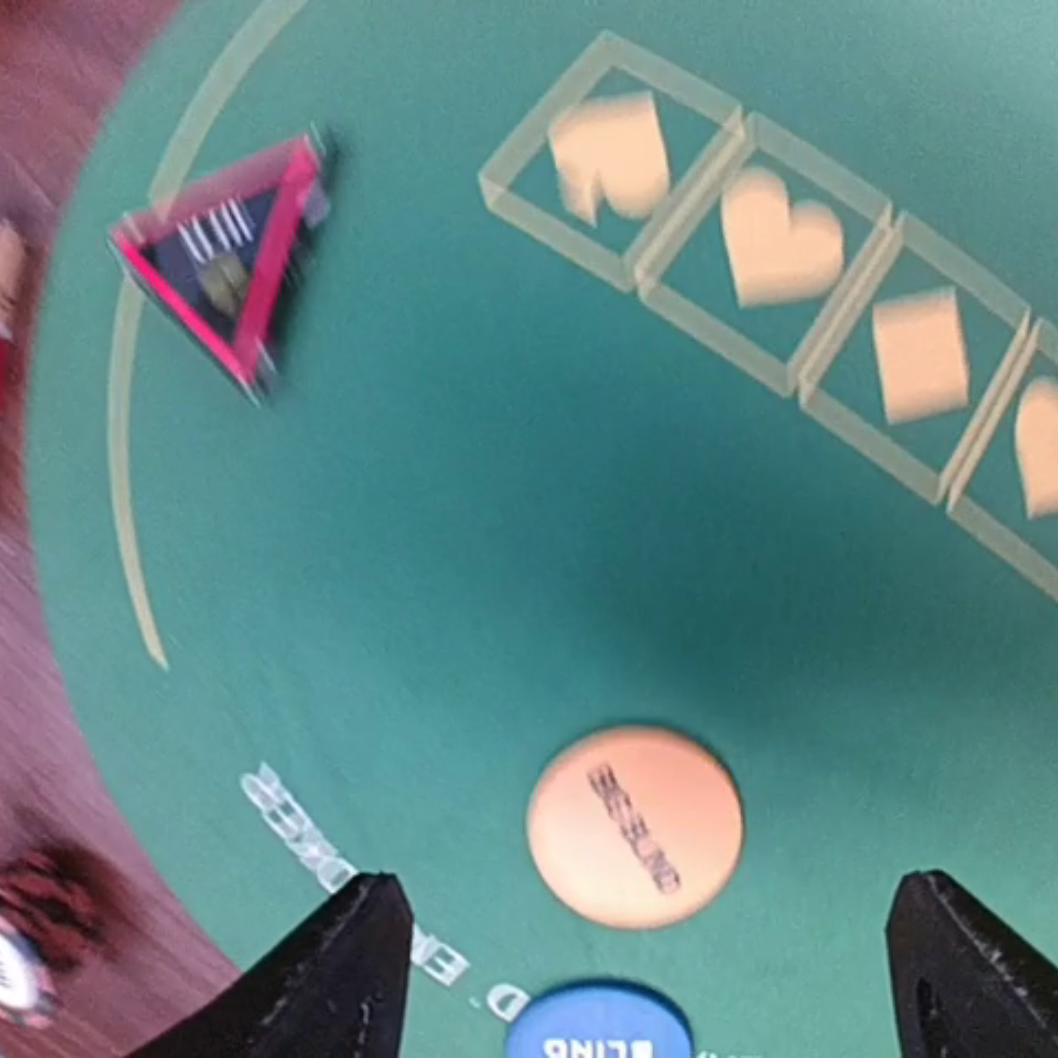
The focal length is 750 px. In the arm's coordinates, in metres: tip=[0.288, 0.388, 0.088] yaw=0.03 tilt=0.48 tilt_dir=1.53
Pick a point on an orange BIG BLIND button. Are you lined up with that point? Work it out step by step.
Orange BIG BLIND button: at (633, 814)
Spot straight below the gripper: (637, 783)
Error right in the image ≈ -0.001 m
Error up in the image ≈ -0.008 m
Image right, in the arm's axes = (cos(yaw), sin(yaw)) = (cos(0.03), sin(0.03)) = (1.000, 0.030)
Image up, in the arm's axes = (-sin(yaw), cos(yaw)) = (-0.030, 1.000)
Move = error right × image right + error up × image up = -0.001 × (1.000, 0.030) + (-0.008) × (-0.030, 1.000) = (-0.001, -0.008) m
Target = tip + move = (0.288, 0.388) + (-0.001, -0.008) = (0.287, 0.380) m
Length of the move = √((-0.001)² + (-0.008)²) = 0.008 m
Lined up (within 0.02 m)? 0.008 < 0.02, so yes
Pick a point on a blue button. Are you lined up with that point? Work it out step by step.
Blue button: at (589, 1019)
Spot straight below the gripper: (637, 783)
Error right in the image ≈ -0.014 m
Error up in the image ≈ -0.068 m
Image right, in the arm's axes = (cos(yaw), sin(yaw)) = (cos(0.03), sin(0.03)) = (1.000, 0.030)
Image up, in the arm's axes = (-sin(yaw), cos(yaw)) = (-0.030, 1.000)
Move = error right × image right + error up × image up = -0.014 × (1.000, 0.030) + (-0.068) × (-0.030, 1.000) = (-0.012, -0.068) m
Target = tip + move = (0.288, 0.388) + (-0.012, -0.068) = (0.276, 0.320) m
Length of the move = √((-0.012)² + (-0.068)²) = 0.069 m
Lined up (within 0.02 m)? 0.069 ≥ 0.02, so no
